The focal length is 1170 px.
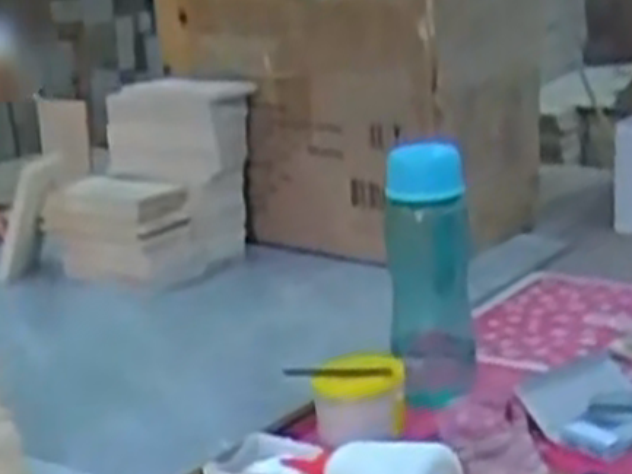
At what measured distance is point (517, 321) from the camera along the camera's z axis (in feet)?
4.187

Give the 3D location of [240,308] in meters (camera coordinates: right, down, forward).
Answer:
(-0.085, 0.081, 1.324)

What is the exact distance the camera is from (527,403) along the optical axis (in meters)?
0.987

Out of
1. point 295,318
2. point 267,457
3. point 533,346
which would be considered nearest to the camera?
point 267,457

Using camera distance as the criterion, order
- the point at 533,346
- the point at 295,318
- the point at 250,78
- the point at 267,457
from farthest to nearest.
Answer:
the point at 250,78
the point at 295,318
the point at 533,346
the point at 267,457

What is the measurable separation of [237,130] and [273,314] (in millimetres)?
277

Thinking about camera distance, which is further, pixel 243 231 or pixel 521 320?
pixel 243 231

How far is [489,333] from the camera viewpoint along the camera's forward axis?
1227 mm

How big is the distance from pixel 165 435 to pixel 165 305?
1.152 feet

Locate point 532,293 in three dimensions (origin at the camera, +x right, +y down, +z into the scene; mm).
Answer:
(253, 67, 1354)

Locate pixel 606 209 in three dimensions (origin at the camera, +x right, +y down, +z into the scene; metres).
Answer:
(0.415, -0.040, 1.654)

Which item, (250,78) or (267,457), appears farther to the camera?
(250,78)

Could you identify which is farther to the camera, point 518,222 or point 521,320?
point 518,222

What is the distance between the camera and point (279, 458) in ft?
3.056

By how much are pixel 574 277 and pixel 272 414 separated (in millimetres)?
532

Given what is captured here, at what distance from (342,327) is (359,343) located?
0.029 meters

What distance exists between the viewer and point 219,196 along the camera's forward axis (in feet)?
4.889

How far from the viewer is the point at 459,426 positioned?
0.946 meters

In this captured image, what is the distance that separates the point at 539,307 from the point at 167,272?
17.21 inches

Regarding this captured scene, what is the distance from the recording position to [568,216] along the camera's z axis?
1605 mm

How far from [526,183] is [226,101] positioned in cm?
39.5

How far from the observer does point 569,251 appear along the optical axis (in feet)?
4.887

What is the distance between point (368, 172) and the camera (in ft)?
4.577
